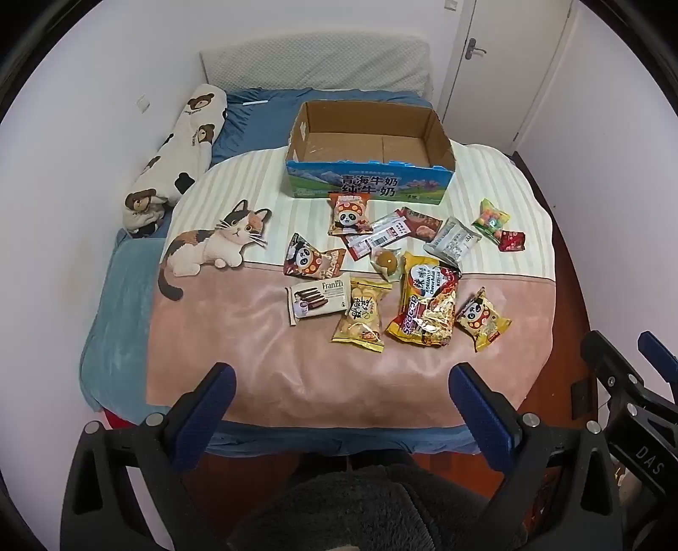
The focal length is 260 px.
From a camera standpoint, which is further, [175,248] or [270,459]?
[270,459]

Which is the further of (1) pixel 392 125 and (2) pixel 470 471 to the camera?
(2) pixel 470 471

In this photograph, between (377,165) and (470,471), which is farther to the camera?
(470,471)

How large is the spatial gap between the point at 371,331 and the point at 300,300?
142 millimetres

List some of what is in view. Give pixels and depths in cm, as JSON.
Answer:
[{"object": "blanket", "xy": [271, 356], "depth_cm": 44.5}, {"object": "cardboard box", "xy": [369, 140], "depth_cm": 62.2}]

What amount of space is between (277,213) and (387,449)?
2.422 ft

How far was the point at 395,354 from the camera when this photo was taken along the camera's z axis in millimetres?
455

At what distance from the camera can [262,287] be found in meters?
0.485

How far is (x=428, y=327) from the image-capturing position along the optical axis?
0.449 metres

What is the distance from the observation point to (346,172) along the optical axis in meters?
0.469

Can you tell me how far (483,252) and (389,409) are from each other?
380mm

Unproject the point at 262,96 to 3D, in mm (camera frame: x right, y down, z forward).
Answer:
(-508, -1263, 1284)

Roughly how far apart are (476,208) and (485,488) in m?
1.415

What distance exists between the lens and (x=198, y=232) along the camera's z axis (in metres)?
0.515

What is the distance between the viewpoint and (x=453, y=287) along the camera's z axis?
1.528ft

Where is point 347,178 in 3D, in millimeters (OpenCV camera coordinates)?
(13, -225, 484)

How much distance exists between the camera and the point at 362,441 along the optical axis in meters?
0.662

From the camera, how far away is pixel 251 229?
1.691ft
